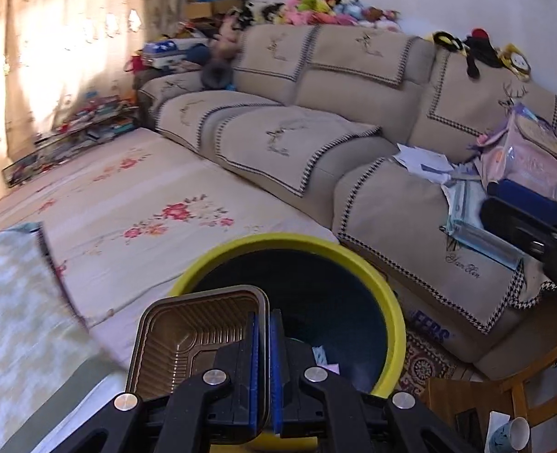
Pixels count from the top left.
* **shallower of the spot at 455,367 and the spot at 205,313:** The spot at 205,313.
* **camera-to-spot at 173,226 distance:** 1.067 metres.
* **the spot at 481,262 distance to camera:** 0.631 metres.
